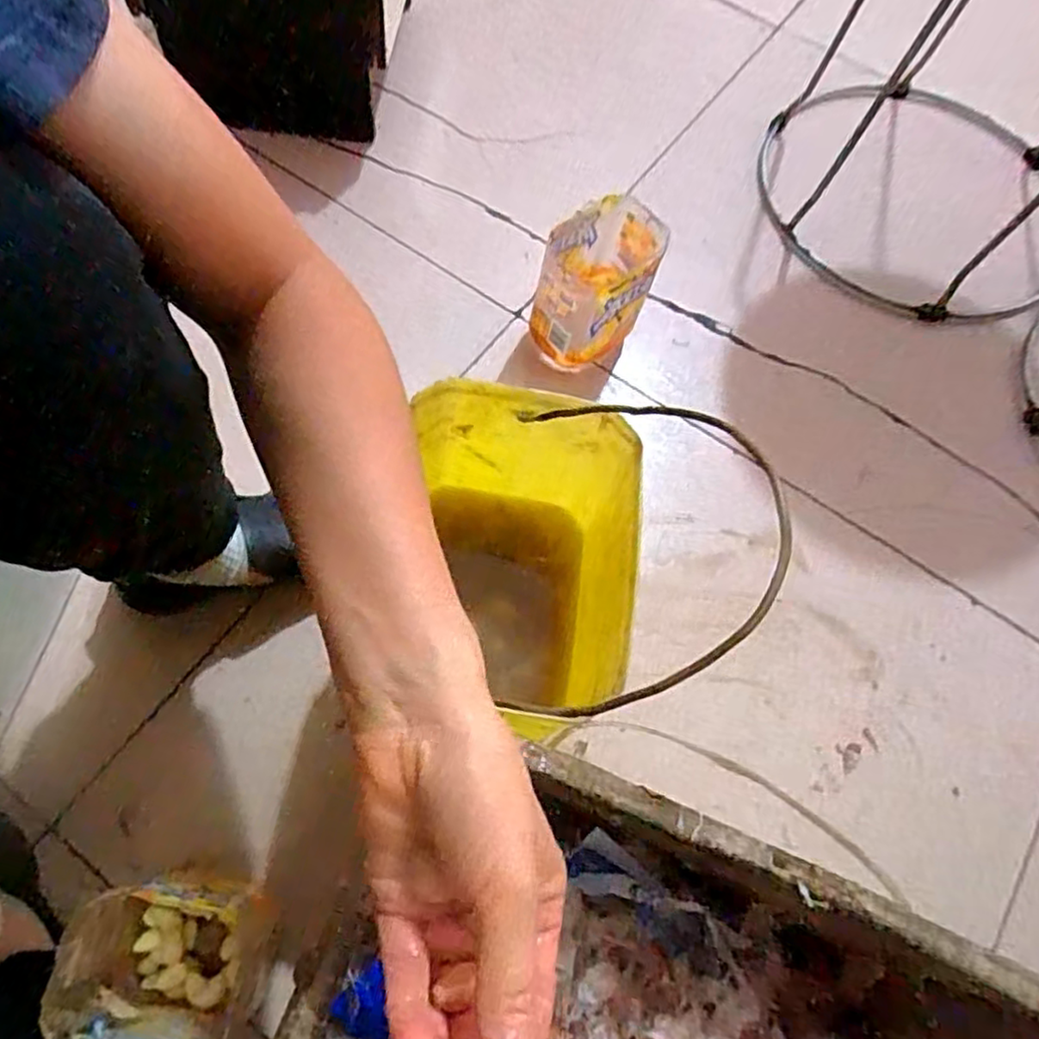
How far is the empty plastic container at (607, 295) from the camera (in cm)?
63.2
